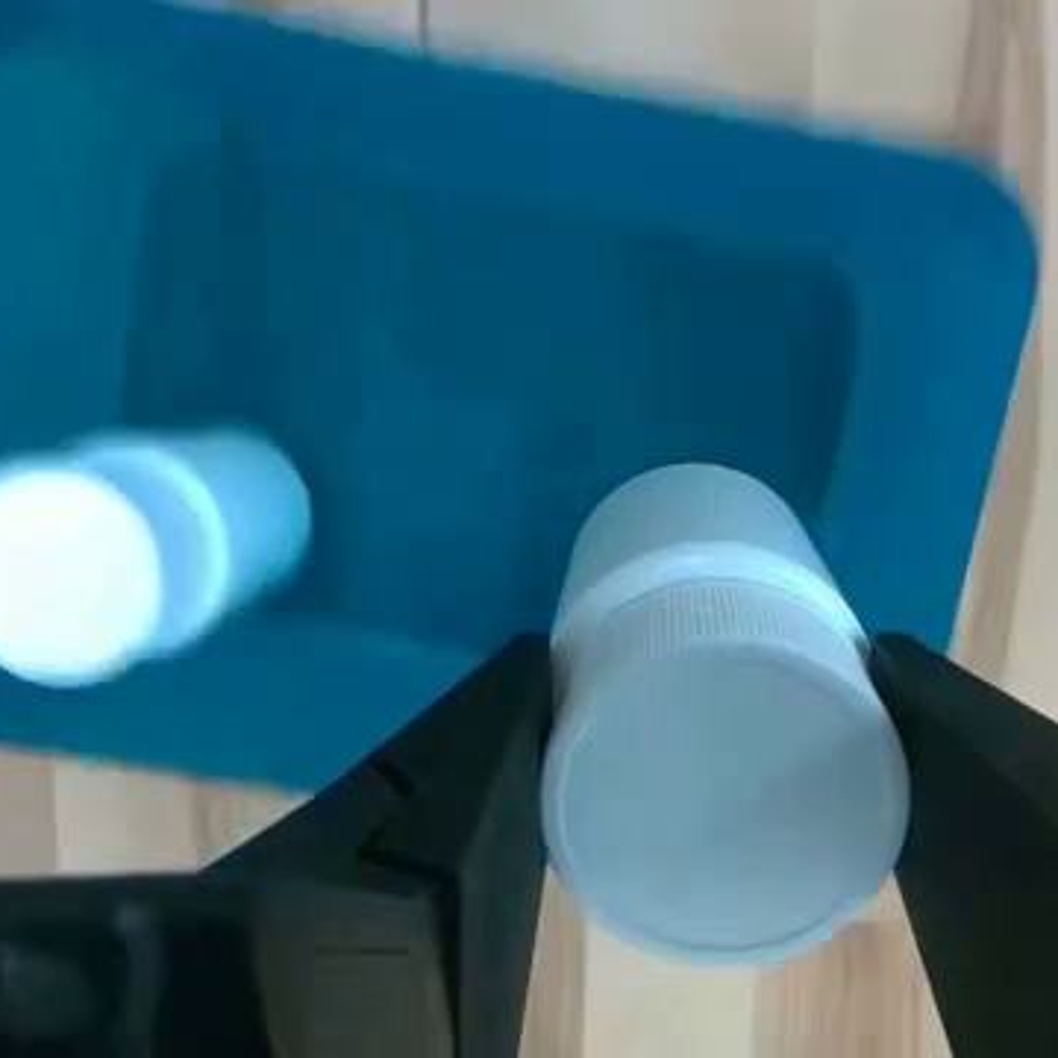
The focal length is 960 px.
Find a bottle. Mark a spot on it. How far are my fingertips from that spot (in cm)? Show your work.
Where the fingertips would meet: at (728, 685), depth ≈ 10.9 cm
Bottle: at (727, 715), depth ≈ 8.6 cm
Forward = object depth - fingertip depth = 8.6 - 10.9 = -2.3 cm
Right of the fingertips ≈ -0.2 cm
Down from the fingertips ≈ -0.1 cm
Straight-line distance = √(forward² + right² + down²) = √((-2.3)² + (-0.2)² + (-0.1)²) = 2.3 cm
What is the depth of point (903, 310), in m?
0.220
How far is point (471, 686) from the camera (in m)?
0.090
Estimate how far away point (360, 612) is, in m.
0.229
